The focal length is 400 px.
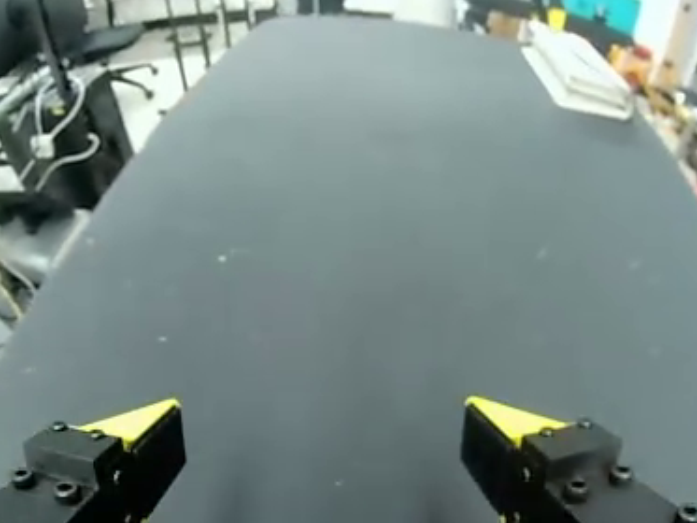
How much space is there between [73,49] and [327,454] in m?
2.617

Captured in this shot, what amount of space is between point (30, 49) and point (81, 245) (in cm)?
108.7

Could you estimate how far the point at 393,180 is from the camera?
0.340 meters

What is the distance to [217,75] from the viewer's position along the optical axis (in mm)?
484

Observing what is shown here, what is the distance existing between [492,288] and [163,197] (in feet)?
0.914

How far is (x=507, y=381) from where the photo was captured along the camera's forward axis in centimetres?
22.4

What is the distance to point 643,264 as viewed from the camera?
29.3 centimetres

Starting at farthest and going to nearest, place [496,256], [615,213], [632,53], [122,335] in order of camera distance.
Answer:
[632,53]
[615,213]
[496,256]
[122,335]

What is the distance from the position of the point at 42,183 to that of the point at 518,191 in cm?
135.2

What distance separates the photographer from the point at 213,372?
220 mm

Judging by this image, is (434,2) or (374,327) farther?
(434,2)

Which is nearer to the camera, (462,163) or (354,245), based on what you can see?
(354,245)

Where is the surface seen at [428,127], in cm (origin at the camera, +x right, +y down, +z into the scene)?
(8.7, -14.2, 40.2)

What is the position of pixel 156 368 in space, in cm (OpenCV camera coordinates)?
(-11.7, 6.7, 21.7)

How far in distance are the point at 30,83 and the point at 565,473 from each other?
5.135ft

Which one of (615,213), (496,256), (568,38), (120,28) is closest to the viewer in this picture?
(496,256)

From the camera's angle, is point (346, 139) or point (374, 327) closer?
point (374, 327)

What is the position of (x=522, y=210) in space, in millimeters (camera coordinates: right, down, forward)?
(154, -45, 325)

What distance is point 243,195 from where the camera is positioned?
32.0 cm

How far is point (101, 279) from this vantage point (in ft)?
0.844

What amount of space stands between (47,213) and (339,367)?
110.1 centimetres

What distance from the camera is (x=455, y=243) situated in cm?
29.5

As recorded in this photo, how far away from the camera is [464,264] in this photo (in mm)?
283
